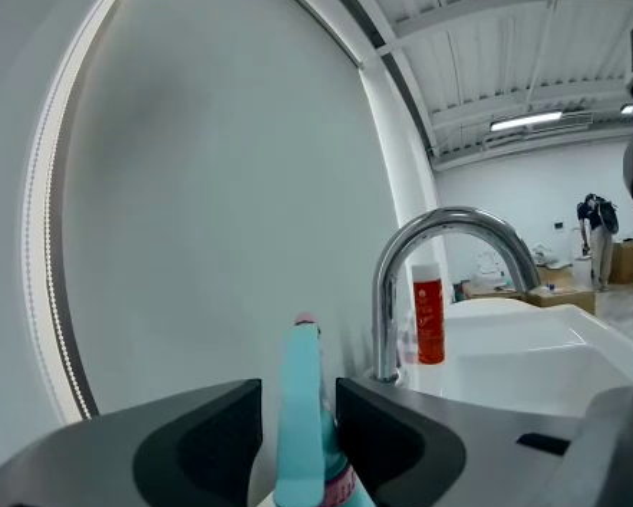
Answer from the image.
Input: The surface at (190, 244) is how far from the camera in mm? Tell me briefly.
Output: The camera is 282mm from the surface at (190, 244).
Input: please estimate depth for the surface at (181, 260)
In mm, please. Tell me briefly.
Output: That's 268mm.
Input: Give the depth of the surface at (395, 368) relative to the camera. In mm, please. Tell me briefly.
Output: Close to 190mm.
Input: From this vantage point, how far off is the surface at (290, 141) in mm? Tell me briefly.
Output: Its depth is about 530mm.
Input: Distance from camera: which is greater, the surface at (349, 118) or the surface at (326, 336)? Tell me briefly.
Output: The farther one is the surface at (349, 118).
